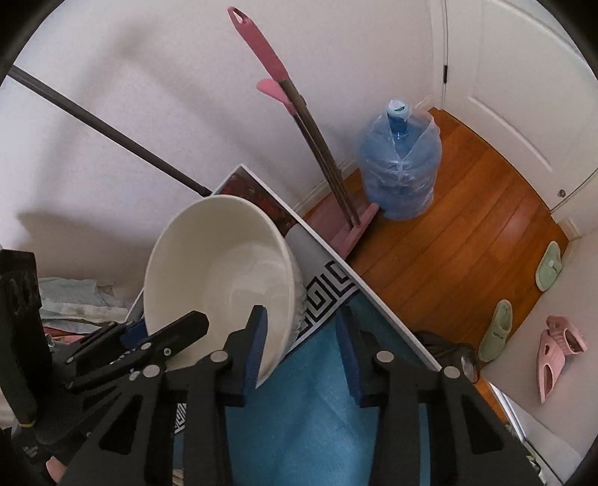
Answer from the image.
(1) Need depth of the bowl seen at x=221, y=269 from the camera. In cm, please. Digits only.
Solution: 15.7
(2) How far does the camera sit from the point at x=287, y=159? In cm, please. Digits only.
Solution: 66.2
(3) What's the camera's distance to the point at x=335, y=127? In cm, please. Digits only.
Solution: 66.6
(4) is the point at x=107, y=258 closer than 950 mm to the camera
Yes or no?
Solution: Yes.
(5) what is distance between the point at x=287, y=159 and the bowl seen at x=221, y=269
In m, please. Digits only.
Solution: 0.587
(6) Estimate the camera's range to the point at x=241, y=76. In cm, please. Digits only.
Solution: 38.0
